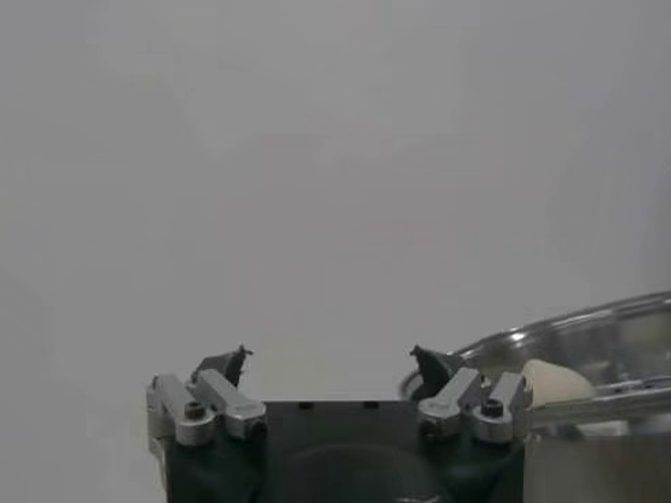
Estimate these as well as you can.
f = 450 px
the surface at (28, 300) to the surface at (548, 384) straight line (centimetres): 59.0
the surface at (8, 443) to the surface at (401, 89) straight line (centimetres): 72.8
the surface at (649, 43) to the surface at (194, 256) straight line (centimetres): 91.9
